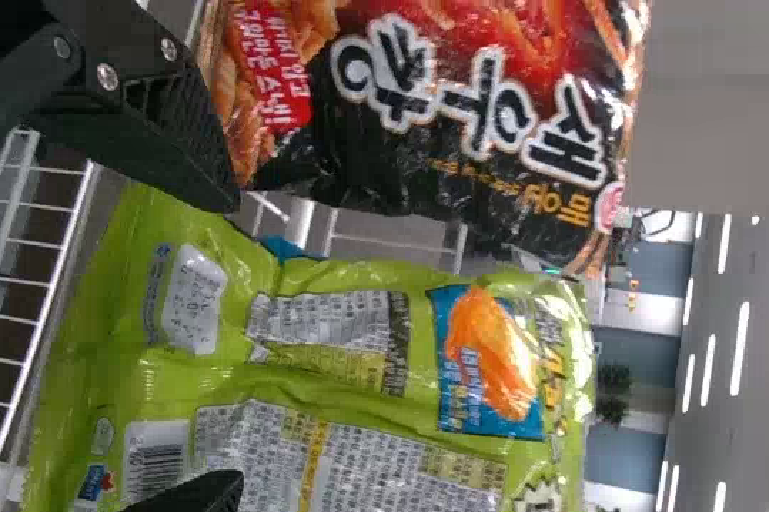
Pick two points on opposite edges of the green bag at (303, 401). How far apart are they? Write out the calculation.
True size ≈ 22.3 cm
Endpoints: (46, 364), (585, 443)
Apparent size = √((585 − 46)² + (443 − 364)²) = 545 px
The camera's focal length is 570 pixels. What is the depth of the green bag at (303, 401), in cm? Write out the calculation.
Distance from the camera = focal length × true size / apparent size = 570 × 22.3 / 545 = 23.3 cm
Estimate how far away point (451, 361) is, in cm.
23.3
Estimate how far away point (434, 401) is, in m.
0.230
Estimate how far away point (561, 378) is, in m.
0.259
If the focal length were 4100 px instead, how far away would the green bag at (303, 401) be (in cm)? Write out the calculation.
Distance from the camera = focal length × true size / apparent size = 4100 × 22.3 / 545 = 167.8 cm
